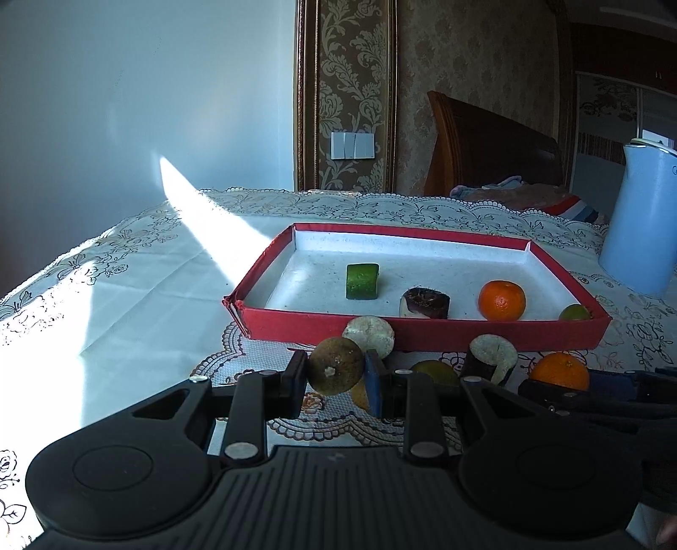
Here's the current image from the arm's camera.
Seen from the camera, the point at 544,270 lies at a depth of 31.9 cm.
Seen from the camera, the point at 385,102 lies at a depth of 97.1 cm.
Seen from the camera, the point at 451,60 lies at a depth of 111.7 cm.
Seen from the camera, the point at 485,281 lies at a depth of 32.0 cm.
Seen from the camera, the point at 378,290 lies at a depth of 30.5 cm.
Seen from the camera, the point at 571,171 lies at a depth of 252.5 cm.
